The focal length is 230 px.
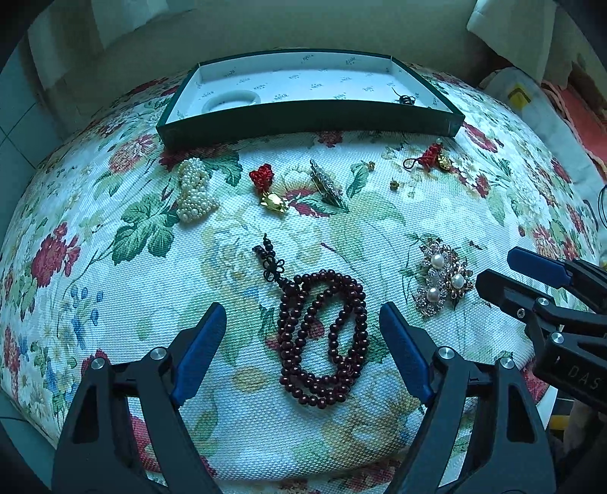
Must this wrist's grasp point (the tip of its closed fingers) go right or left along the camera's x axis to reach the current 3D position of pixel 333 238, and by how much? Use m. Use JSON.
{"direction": "right", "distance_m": 0.020}

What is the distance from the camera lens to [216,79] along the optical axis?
0.933 feet

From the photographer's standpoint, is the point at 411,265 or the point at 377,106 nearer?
the point at 411,265

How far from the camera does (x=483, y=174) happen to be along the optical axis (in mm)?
196

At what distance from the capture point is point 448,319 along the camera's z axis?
125mm

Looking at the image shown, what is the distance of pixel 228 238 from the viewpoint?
0.491ft

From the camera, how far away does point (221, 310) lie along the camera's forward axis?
11.1 cm

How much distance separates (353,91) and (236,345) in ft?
1.02

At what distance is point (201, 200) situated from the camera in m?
0.15

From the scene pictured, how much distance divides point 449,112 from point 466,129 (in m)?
0.09

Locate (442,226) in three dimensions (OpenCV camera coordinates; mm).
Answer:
(109, -15, 159)

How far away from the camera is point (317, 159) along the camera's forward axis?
188 millimetres

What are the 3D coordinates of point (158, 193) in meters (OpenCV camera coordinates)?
(-0.124, -0.044, 0.169)

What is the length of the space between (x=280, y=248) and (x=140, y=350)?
4.55 inches

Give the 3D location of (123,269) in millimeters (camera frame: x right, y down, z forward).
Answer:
(-134, 18, 136)

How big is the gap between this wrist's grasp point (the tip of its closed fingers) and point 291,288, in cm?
1.3

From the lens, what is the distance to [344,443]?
0.301ft

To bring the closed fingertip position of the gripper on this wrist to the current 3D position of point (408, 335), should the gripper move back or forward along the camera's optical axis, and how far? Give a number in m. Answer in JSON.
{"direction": "back", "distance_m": 0.045}

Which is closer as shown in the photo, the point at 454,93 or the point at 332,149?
the point at 332,149

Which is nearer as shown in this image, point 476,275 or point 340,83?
point 476,275

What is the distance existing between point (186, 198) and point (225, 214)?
3.1 cm

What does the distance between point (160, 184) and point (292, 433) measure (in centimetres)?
21.0

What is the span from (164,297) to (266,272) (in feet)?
0.23

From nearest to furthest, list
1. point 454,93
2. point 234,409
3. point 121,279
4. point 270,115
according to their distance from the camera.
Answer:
point 234,409
point 121,279
point 270,115
point 454,93

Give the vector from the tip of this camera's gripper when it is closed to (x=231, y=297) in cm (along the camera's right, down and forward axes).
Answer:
(-4.2, -0.4, 0.1)

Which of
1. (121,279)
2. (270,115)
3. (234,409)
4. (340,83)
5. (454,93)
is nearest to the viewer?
(234,409)

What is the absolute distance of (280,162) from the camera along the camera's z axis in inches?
7.28
